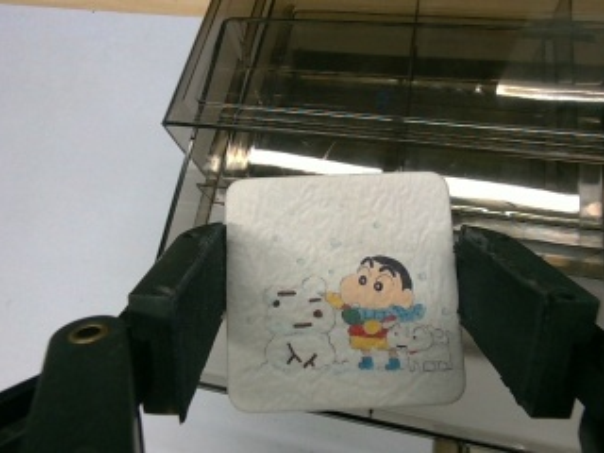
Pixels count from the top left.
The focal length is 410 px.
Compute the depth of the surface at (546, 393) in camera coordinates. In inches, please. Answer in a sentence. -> The depth is 2.8 inches.
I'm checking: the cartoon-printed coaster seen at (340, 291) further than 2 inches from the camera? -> yes
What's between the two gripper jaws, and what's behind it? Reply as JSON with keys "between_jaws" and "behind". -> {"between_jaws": "white square coaster with a cartoon print", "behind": "transparent smoky plastic container"}
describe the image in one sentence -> Two dark gripper jaws hold a white square coaster printed with a cartoon child, a snowman and a white dog, in front of a clear smoky plastic container on a pale surface.
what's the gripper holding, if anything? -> a white cartoon-printed square coaster
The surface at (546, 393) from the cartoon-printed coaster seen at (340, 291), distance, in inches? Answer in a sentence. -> I get 1.8 inches.
